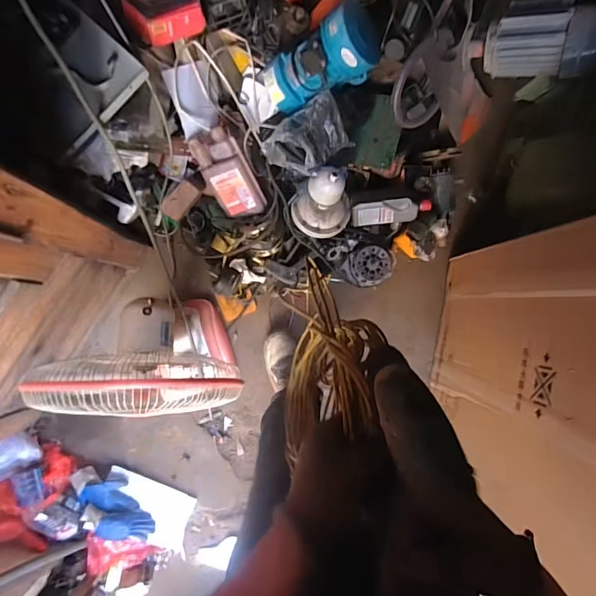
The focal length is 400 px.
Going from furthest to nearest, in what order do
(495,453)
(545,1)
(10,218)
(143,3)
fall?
(545,1), (143,3), (495,453), (10,218)

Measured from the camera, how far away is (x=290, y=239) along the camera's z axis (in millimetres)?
1254

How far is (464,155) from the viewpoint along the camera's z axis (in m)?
1.35

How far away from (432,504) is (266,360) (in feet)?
3.21

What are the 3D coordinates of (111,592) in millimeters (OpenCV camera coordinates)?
(-601, 955, 1357)

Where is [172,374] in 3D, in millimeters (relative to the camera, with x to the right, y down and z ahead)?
(-355, 217, 1167)

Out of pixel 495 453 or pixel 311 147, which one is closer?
pixel 495 453

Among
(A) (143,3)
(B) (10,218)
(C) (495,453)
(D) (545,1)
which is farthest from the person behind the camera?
(D) (545,1)

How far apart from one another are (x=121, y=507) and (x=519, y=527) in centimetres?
111.9

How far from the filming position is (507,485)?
755 millimetres

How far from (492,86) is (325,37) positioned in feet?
2.38

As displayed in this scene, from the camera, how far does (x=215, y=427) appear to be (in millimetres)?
1309

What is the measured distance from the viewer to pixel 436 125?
4.056ft

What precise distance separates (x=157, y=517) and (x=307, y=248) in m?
0.97

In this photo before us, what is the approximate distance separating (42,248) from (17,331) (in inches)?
8.32

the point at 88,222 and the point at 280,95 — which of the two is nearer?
the point at 88,222

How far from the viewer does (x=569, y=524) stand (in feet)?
2.06

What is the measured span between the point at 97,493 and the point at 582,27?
6.007ft

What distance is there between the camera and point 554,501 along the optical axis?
2.175 ft

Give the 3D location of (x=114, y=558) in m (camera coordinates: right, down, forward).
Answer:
(-0.570, 0.813, 1.303)

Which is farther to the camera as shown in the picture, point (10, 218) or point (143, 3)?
point (143, 3)

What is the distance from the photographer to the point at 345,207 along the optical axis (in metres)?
1.20

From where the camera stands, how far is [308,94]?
1020mm
